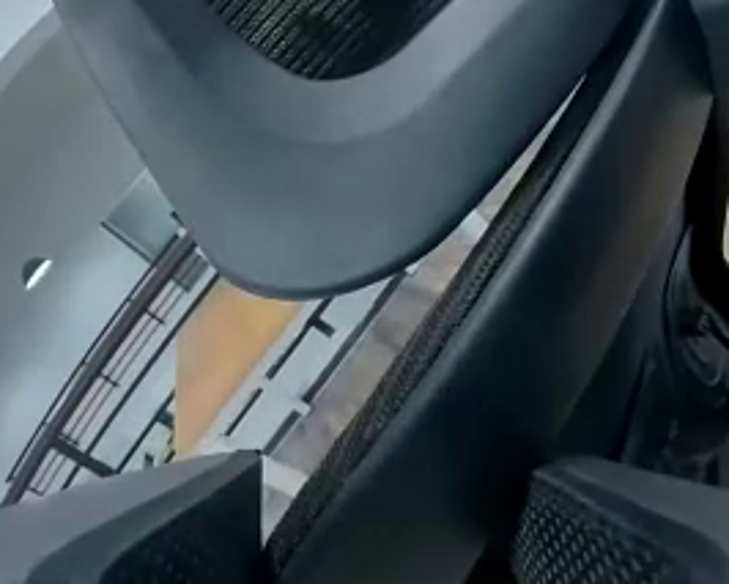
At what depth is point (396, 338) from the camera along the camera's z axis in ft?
6.77

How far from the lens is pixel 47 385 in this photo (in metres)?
6.04

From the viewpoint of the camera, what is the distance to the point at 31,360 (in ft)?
19.28

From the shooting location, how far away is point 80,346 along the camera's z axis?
20.468 feet
